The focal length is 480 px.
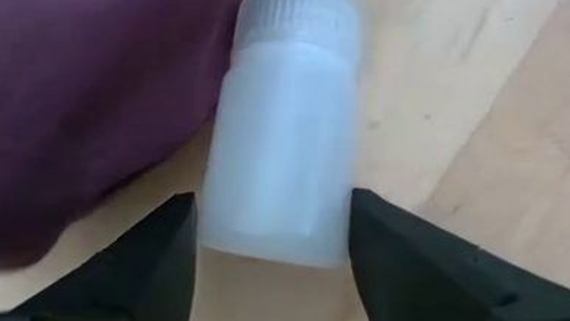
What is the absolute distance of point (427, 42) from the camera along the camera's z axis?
0.138 m

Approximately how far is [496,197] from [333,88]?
5.2cm

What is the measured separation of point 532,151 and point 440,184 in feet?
0.082

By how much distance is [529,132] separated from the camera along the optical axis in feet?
0.432

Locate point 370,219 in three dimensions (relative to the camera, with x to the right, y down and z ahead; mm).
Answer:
(16, 11, 94)

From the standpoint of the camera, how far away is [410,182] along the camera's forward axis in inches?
5.08

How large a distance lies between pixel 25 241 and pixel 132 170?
2.8 cm

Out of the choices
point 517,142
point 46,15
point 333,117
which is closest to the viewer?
point 46,15

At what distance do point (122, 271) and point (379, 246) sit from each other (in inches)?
1.84

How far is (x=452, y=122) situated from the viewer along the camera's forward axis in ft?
0.435

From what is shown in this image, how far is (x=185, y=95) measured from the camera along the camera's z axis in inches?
4.31

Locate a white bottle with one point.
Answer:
(279,126)

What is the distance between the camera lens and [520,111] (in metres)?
0.133

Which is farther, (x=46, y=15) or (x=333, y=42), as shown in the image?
(x=333, y=42)

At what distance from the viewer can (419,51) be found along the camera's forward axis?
0.451 ft

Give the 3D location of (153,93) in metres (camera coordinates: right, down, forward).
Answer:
(-0.028, -0.014, 0.098)

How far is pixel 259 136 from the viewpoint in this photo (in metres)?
0.105

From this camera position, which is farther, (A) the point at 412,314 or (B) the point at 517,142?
(B) the point at 517,142
